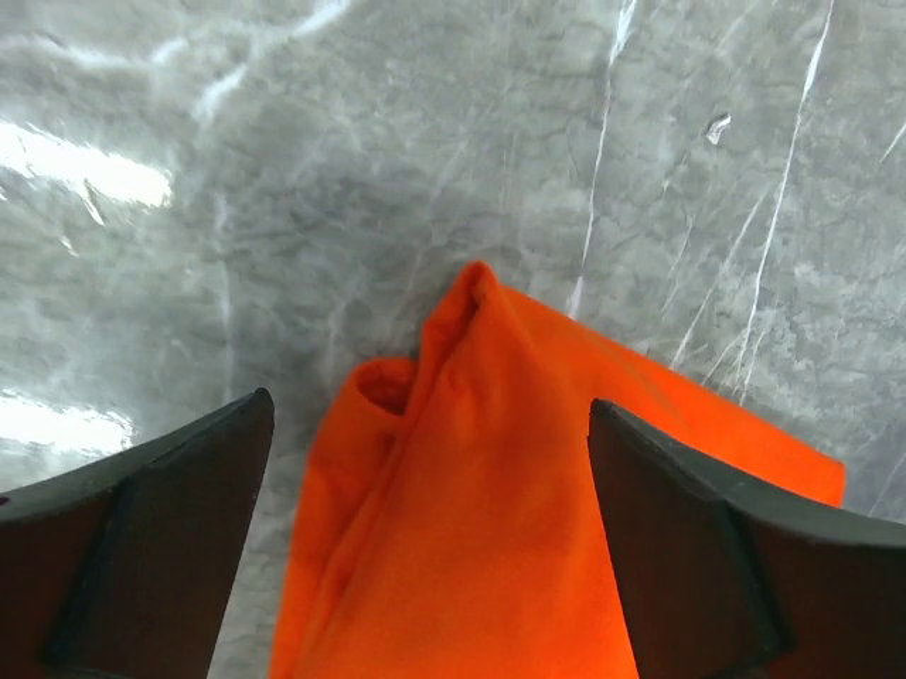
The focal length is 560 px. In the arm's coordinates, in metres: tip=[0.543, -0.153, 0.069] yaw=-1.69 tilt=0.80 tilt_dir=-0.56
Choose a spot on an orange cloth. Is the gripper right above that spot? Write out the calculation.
Orange cloth: at (448, 558)
Where the gripper would land: (382, 372)
Gap right in the image ≈ 0.012 m
Gap up in the image ≈ -0.054 m
Image right, in the arm's axes = (cos(yaw), sin(yaw)) = (cos(-1.69), sin(-1.69)) = (-0.119, -0.993)
Image up, in the arm's axes = (-sin(yaw), cos(yaw)) = (0.993, -0.119)
Move = gap right × image right + gap up × image up = 0.012 × (-0.119, -0.993) + (-0.054) × (0.993, -0.119) = (-0.055, -0.005) m
Goal = tip + move = (0.543, -0.153) + (-0.055, -0.005) = (0.488, -0.158) m
Length of the move = √((-0.055)² + (-0.005)²) = 0.055 m
Lined up (within 0.02 m)? 0.055 ≥ 0.02, so no
